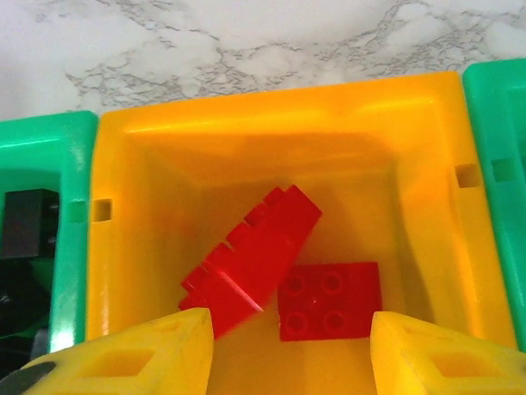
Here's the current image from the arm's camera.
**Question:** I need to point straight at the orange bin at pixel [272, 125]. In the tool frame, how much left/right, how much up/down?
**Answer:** Left by 0.007 meters and up by 0.042 meters.

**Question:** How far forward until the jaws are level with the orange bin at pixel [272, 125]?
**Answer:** 0.047 meters.

